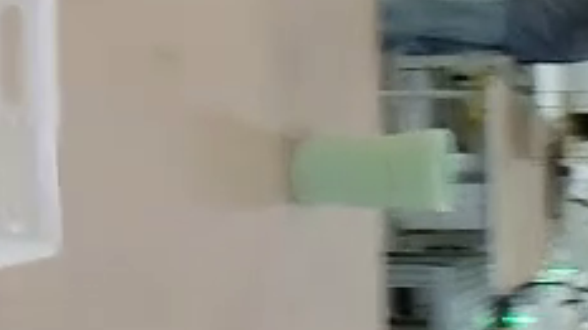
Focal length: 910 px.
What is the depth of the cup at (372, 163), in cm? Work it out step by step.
Actual size ≈ 7.5 cm
Edges: (372, 134), (372, 207)
Apparent size = 207 - 134 = 73 px
Depth = focal length × actual size / apparent size = 910 × 7.5 / 73 = 93.5 cm
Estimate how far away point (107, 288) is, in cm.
61.5
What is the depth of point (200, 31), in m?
0.753
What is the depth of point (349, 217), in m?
1.096
